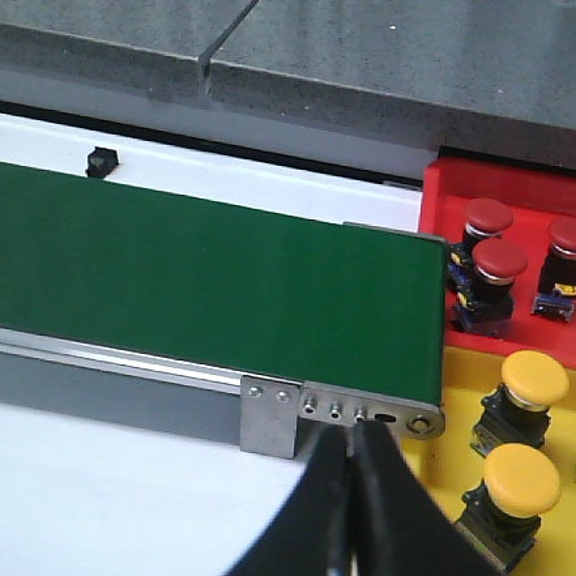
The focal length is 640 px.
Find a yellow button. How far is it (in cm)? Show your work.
Pixel: (520, 477)
Edge pixels: (508, 443), (535, 514)
Size in pixels = √((535 - 508)² + (514 - 443)²) = 76 px
Physical size ≈ 3.5 cm
Depth = focal length × physical size / size in pixels = 640 × 3.5 / 76 = 29.5 cm
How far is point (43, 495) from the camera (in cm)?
36.0
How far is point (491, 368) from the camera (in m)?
0.440
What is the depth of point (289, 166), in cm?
64.3
